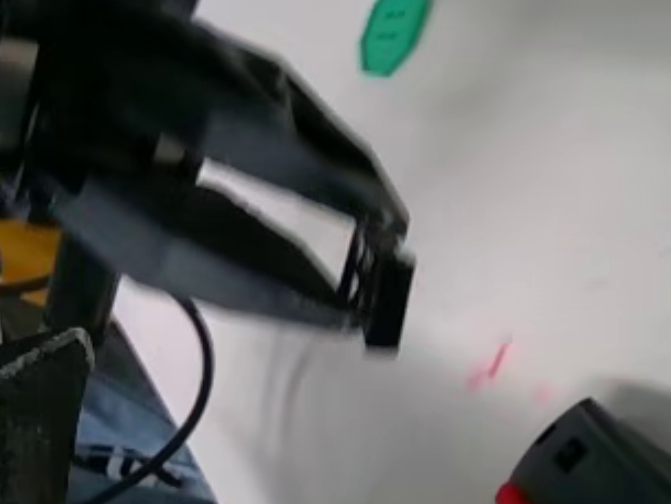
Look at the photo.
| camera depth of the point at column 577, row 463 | 0.20 meters |
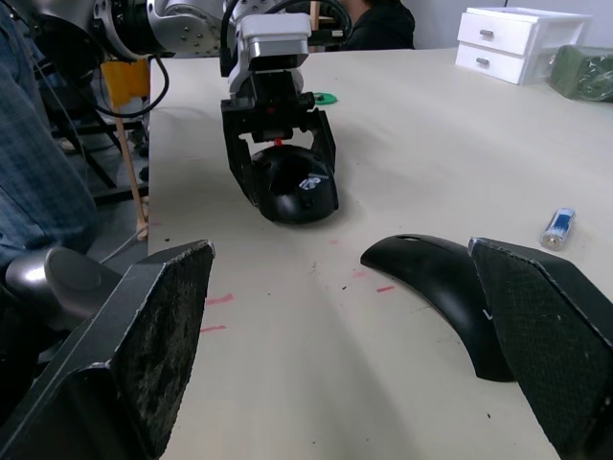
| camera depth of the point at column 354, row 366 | 0.18 meters |
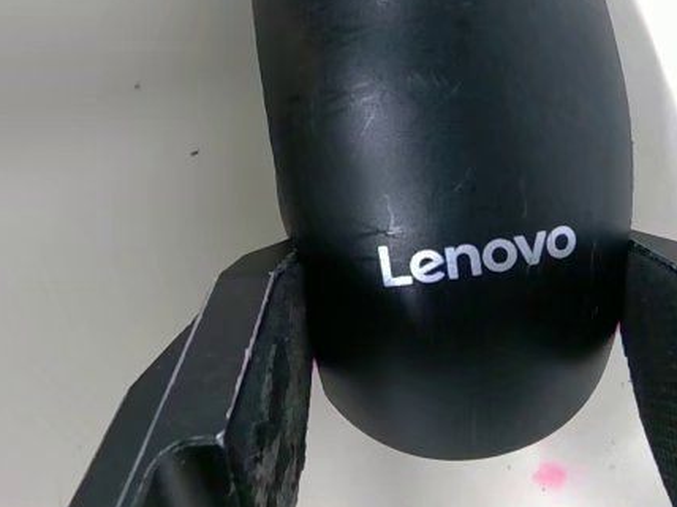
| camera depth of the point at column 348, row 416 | 0.09 meters |
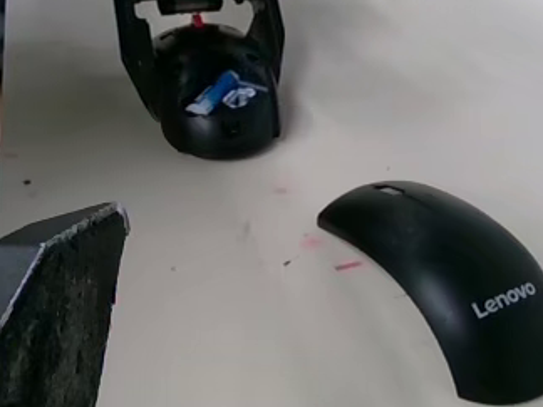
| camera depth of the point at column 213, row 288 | 0.26 meters |
